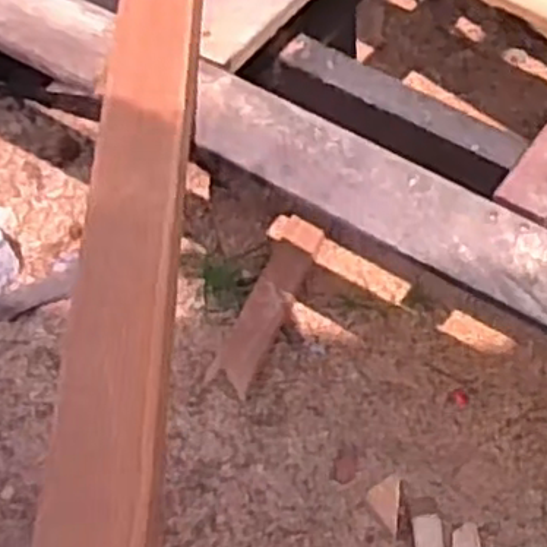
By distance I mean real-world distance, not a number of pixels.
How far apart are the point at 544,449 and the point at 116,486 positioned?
43.16 inches

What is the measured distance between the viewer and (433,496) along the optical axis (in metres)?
1.47

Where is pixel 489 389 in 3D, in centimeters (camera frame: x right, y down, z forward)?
(39.9, 21.4, 160.9)

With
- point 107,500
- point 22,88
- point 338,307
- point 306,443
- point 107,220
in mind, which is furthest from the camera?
point 22,88

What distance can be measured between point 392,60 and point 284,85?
1.14m

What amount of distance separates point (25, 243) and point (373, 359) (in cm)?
71.9

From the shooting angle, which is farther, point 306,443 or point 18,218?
point 18,218

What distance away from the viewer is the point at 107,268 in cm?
74.2

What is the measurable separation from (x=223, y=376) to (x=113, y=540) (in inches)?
40.12

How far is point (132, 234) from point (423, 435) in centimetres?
92.9

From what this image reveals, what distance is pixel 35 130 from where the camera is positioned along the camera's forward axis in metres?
2.08

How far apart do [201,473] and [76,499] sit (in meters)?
0.92

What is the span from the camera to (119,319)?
706 mm

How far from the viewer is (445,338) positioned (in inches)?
66.67

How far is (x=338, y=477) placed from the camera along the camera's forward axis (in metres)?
1.50

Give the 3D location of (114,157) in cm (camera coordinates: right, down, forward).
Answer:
(-13.2, -9.7, 82.4)

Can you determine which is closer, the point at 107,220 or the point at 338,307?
the point at 107,220

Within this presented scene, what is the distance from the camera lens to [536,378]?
1621 millimetres

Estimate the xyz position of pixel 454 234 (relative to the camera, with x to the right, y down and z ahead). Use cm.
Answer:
(17.2, -3.7, 84.6)

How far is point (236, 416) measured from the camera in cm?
157.2

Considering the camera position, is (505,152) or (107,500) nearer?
(107,500)

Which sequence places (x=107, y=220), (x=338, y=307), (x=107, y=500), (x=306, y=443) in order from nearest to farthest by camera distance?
(x=107, y=500)
(x=107, y=220)
(x=306, y=443)
(x=338, y=307)

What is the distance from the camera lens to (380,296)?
1.74m
